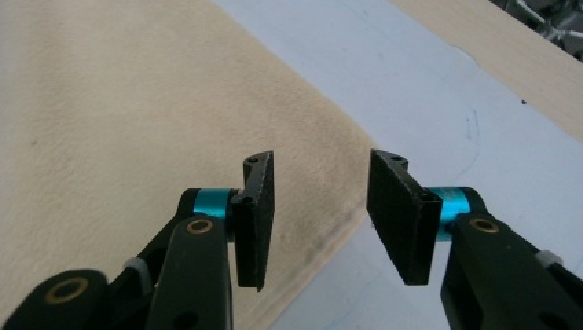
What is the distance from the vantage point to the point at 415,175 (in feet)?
0.559

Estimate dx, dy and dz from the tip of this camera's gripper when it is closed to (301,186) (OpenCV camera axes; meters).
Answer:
(-0.003, 0.003, 0.054)

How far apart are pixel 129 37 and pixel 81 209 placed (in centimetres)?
11.2

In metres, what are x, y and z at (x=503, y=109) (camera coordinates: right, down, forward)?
(0.134, -0.036, 0.186)

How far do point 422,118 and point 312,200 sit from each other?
0.085m

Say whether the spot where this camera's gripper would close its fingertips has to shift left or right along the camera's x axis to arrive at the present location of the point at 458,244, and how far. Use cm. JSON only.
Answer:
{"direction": "right", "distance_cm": 2.9}

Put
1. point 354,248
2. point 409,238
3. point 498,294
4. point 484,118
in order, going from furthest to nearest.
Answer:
point 484,118 > point 354,248 > point 409,238 > point 498,294

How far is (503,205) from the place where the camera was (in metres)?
0.166

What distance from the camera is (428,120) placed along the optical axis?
18.2 cm

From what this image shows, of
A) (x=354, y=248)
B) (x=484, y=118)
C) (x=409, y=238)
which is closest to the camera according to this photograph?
(x=409, y=238)

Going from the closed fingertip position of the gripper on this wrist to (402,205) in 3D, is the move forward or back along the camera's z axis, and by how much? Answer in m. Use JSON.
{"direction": "back", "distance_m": 0.032}

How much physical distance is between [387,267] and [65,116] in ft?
0.662

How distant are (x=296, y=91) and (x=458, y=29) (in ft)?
0.415

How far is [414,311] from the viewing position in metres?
0.148

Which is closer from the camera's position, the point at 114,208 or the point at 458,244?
the point at 458,244

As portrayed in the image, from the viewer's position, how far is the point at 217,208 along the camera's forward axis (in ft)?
0.256

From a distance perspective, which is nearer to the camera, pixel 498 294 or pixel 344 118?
pixel 498 294

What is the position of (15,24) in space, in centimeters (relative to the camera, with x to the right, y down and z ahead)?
(-17.8, -9.2, 19.3)

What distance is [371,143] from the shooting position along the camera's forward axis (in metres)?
0.176

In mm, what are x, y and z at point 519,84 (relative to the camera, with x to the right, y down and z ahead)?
(149, -53, 193)

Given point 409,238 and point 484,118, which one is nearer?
point 409,238

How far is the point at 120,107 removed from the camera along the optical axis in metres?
0.178

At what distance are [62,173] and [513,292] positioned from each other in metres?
0.201

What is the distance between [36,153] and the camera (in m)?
0.168

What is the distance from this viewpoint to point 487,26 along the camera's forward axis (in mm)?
209

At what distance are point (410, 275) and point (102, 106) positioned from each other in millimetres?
187

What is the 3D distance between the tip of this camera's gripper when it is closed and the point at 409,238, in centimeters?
4.3
